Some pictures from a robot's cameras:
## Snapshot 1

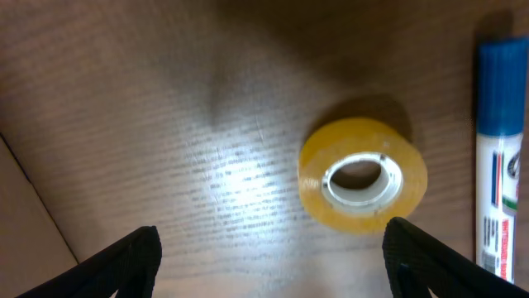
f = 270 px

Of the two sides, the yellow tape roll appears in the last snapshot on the right.
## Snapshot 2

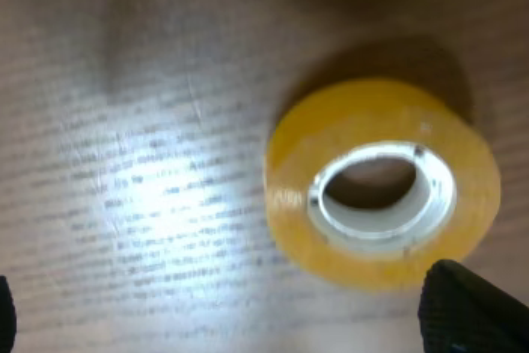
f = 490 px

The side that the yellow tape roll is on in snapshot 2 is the right.
